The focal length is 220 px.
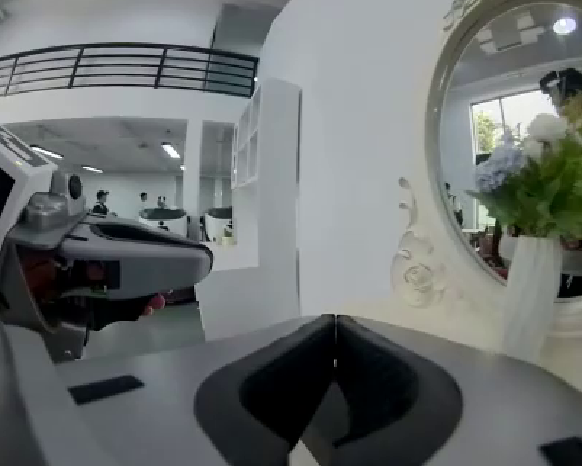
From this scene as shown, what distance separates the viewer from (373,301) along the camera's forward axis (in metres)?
0.584

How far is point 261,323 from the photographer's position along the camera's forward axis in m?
1.342

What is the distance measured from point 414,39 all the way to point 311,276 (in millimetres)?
1085

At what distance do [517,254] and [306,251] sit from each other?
40.87 inches

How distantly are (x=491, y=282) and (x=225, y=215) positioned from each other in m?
2.433

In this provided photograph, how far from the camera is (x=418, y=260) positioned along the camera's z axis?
1.418 ft

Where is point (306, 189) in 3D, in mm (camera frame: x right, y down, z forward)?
(83, -236, 1178)

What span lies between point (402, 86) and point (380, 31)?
24.8cm

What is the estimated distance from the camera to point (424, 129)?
14.75 inches

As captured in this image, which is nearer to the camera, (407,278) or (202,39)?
(407,278)

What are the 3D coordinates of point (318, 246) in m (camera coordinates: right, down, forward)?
(0.129, 0.064, 1.044)

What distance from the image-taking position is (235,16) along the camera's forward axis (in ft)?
9.508

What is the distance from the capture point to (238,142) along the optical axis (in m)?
1.800

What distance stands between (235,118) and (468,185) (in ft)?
11.195

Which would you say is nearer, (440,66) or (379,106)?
(440,66)

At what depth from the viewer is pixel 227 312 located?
4.116 ft

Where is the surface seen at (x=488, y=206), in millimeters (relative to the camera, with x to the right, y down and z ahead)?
(256, -29, 214)

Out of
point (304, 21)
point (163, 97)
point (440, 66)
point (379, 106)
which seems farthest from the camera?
point (163, 97)

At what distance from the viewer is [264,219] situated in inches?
50.48

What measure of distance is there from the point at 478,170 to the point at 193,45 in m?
4.307

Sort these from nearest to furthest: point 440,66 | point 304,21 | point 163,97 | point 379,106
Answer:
point 440,66, point 379,106, point 304,21, point 163,97

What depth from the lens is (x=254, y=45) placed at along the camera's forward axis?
3.102 m

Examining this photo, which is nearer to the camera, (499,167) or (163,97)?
(499,167)
